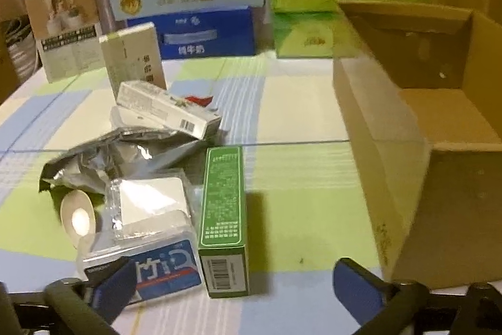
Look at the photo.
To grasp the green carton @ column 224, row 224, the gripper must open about 3.2 cm.
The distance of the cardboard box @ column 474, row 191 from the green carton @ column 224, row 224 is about 16.1 cm.
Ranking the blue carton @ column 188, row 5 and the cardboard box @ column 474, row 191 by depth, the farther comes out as the blue carton.
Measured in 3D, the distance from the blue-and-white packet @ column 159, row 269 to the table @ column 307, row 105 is 31.2 cm.
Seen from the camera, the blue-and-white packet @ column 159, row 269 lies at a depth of 24.1 cm.
